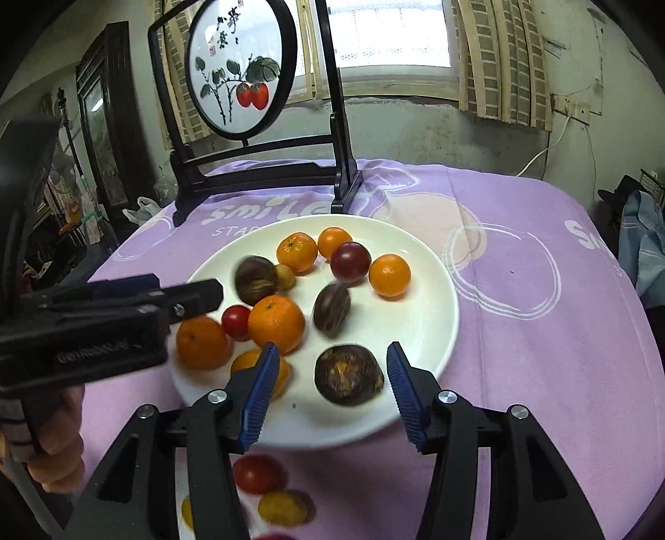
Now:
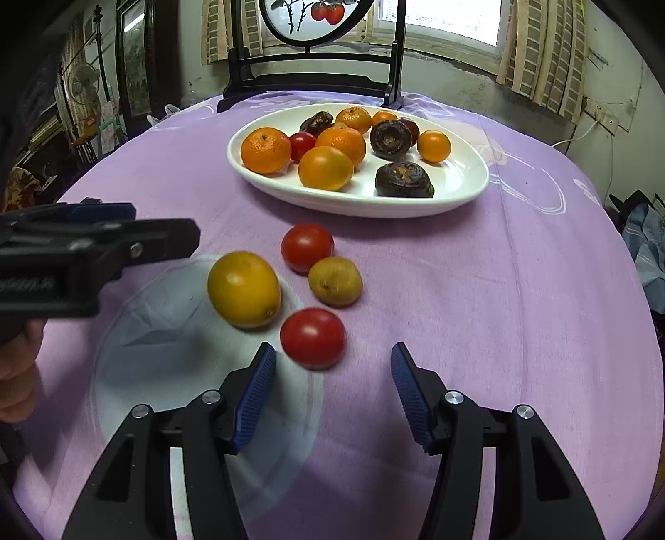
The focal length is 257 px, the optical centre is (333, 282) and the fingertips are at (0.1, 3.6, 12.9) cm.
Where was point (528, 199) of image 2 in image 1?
[512, 308]
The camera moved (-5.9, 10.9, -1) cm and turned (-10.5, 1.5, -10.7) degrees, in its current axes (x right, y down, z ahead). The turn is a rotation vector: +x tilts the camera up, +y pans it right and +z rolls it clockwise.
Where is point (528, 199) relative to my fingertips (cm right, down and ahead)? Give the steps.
Match in image 1: (512, 308)
Lens distortion: too large to triangulate
Depth by eye: about 21.5 cm
Right of the camera: about 21.7 cm
Down from the camera: about -9.3 cm
From the fingertips = (right, down, depth) - fingertips = (21.7, -9.3, 21.5) - (0.1, 3.6, 12.9) = (21.6, -12.9, 8.6) cm
Between the fingers? no
